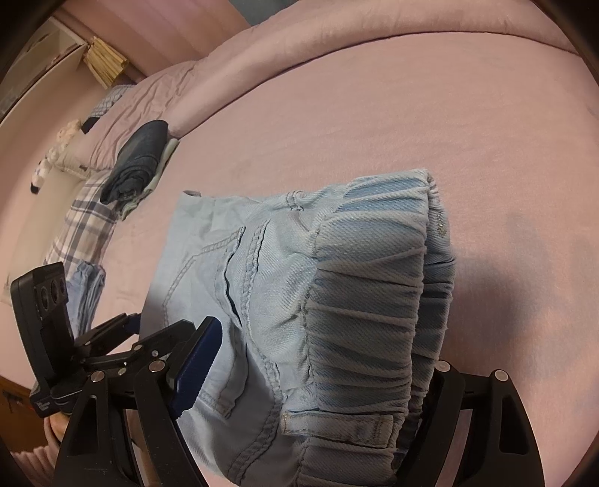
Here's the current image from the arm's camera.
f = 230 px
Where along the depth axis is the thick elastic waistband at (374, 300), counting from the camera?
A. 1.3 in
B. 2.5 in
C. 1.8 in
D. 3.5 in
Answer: B.
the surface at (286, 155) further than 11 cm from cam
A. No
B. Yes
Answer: B.
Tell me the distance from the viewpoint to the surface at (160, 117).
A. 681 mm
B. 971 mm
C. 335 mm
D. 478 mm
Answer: A.
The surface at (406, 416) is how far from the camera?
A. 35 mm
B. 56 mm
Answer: B.
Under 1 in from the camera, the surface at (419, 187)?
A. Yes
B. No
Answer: B.
